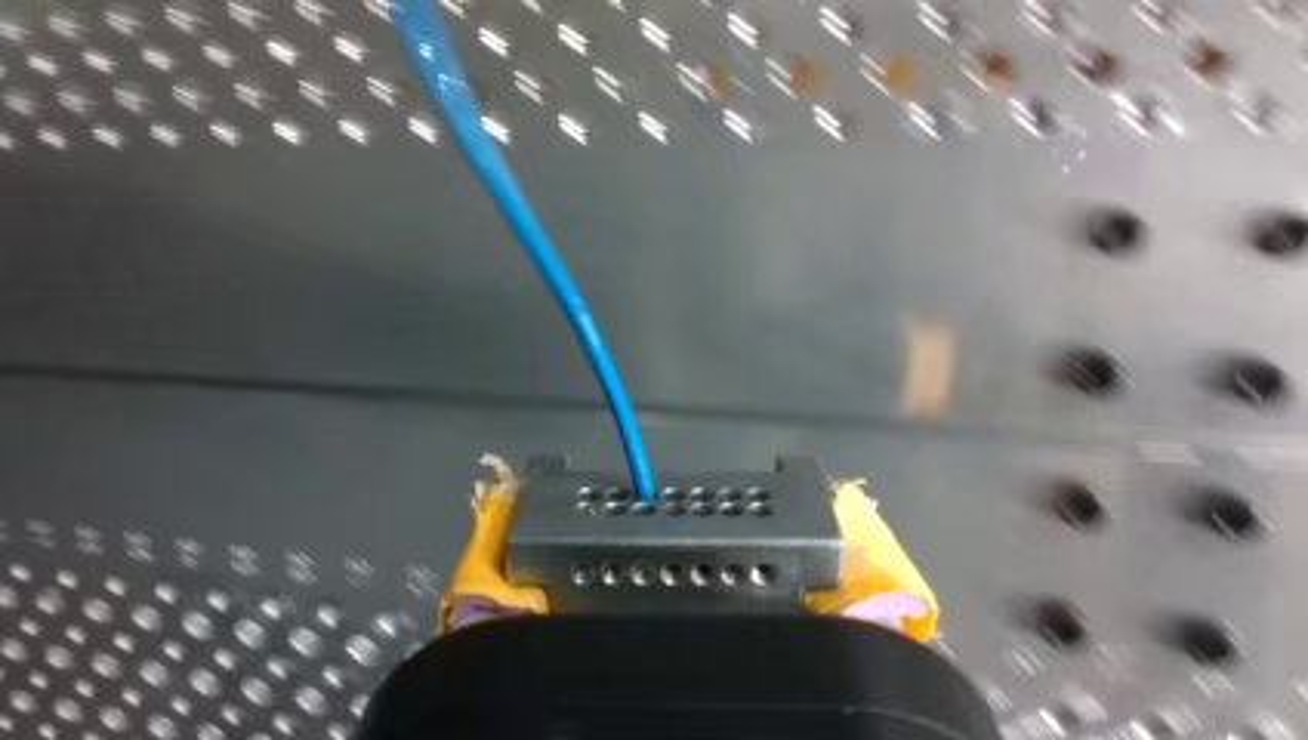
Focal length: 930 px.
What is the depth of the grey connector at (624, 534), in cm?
11.7
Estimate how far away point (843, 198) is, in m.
0.205
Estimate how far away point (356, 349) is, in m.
0.251
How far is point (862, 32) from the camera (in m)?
0.196
